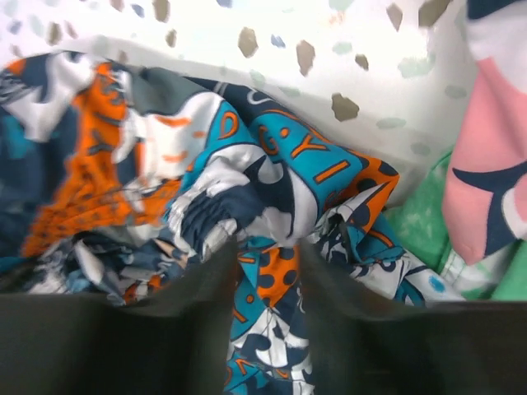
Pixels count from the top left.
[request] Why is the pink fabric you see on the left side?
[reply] It's on the right side.
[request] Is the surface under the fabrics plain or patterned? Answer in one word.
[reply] Patterned
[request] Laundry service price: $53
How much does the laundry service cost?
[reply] The laundry service costs $53.
[request] How far apart sideways are the gripper tips and the green cloth located at 420,230, and in what direction, in inches?
[reply] That's 3.5 in right.
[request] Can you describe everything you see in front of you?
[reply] A crumpled, colorful fabric item with orange, teal, navy and white patterns lies in a heap across the view. On the right there is pink and navy fabric, with a bit of green fabric next to it. They rest on a pale surface with a scattered spotted pattern, and dark, blurry shapes show at the bottom edge.
